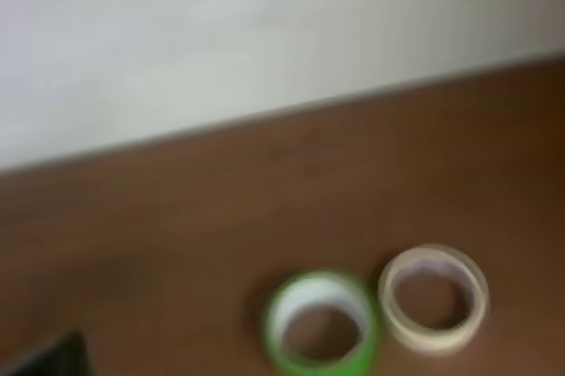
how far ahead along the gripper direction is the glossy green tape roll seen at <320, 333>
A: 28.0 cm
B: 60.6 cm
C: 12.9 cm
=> A
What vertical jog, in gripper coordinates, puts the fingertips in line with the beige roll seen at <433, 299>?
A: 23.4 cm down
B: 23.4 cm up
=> A
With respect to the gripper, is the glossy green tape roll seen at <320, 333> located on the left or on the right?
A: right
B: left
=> B
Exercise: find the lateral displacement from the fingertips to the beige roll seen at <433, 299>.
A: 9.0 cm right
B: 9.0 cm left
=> A
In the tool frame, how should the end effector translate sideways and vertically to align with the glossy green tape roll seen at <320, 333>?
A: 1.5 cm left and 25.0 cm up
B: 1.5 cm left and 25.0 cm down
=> B
